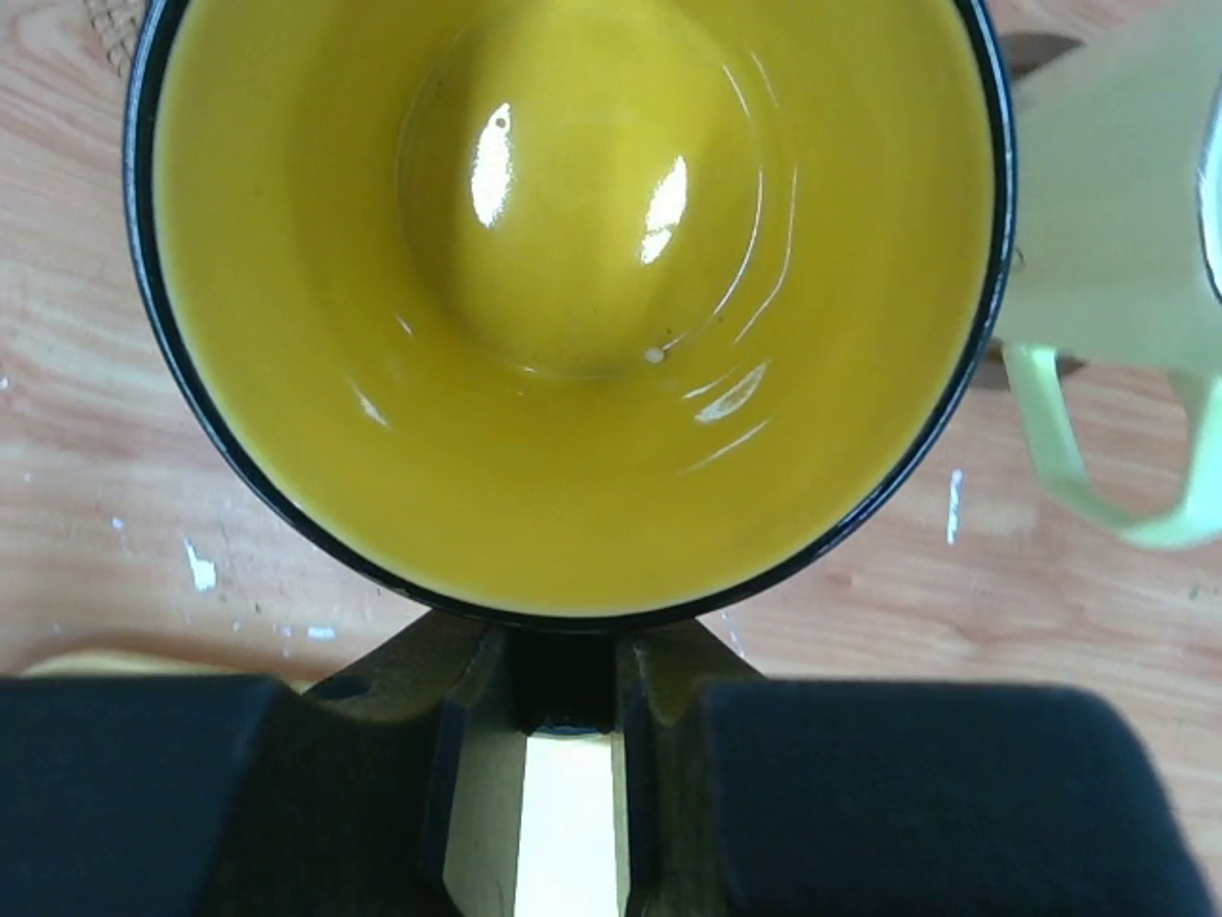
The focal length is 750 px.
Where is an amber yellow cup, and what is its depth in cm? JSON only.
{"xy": [575, 306], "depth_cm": 14.2}
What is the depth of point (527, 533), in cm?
9.6
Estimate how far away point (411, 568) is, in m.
0.09
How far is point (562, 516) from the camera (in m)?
0.10
